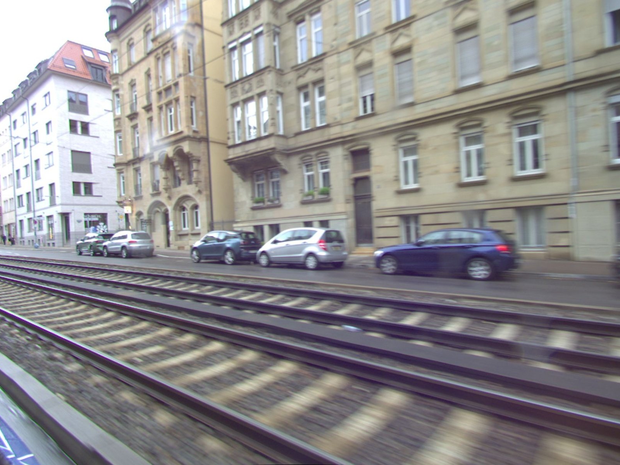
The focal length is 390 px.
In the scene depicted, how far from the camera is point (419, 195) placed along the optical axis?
54.0 feet

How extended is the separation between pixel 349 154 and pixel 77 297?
13.4 metres

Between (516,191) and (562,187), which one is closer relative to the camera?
(562,187)

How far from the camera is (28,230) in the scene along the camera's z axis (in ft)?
169

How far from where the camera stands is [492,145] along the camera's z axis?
14.6 meters

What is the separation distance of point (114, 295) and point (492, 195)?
42.8 ft

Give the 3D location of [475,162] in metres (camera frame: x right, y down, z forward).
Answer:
(6.48, -2.68, 15.31)

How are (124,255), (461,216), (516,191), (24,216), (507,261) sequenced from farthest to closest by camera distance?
(24,216) → (124,255) → (461,216) → (516,191) → (507,261)

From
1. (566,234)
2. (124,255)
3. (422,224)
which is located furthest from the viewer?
(124,255)

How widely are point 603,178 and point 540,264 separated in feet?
10.5

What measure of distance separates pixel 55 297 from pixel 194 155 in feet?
57.6

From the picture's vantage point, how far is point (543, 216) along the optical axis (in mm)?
14058

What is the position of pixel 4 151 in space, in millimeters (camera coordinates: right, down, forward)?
(-47164, -12115, 58422)

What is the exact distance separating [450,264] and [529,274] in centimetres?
246

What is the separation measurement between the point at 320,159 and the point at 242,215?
21.4 feet

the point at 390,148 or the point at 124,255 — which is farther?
the point at 124,255

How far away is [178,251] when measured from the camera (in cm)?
2837

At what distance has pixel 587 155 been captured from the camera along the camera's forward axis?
12.7 meters

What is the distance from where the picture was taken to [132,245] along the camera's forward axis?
2357 centimetres

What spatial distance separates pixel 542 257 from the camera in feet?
44.6

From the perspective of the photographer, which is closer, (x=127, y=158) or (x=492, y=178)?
(x=492, y=178)

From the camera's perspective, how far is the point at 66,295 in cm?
917

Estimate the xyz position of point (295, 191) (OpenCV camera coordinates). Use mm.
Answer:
(-777, -2154, 20774)
